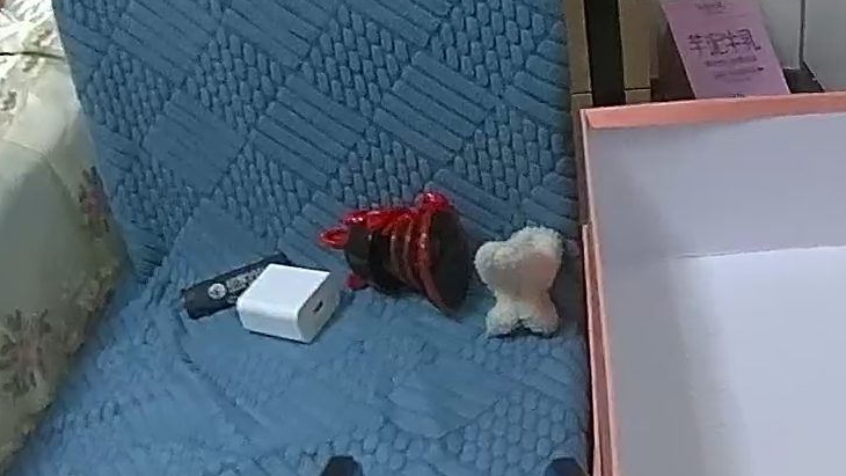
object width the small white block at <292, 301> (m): 0.064
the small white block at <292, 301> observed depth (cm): 55.7
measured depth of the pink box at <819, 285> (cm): 52.5
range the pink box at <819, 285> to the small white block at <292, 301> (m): 0.346
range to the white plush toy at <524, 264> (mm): 512
